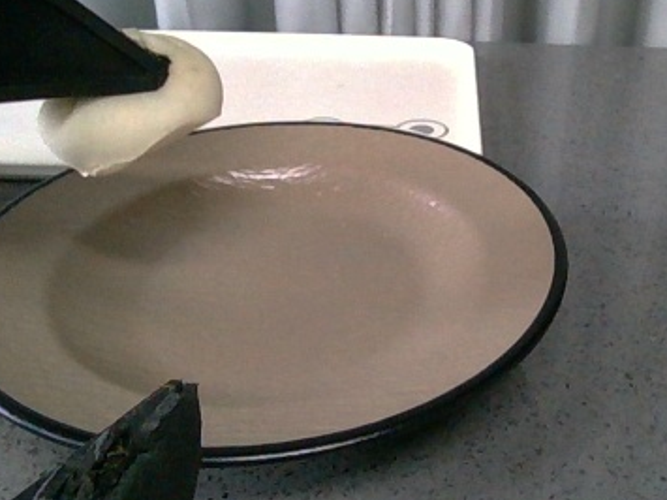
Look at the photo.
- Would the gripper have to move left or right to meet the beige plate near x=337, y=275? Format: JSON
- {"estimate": "left"}
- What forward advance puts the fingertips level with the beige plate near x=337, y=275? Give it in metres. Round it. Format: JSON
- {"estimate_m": 0.20}
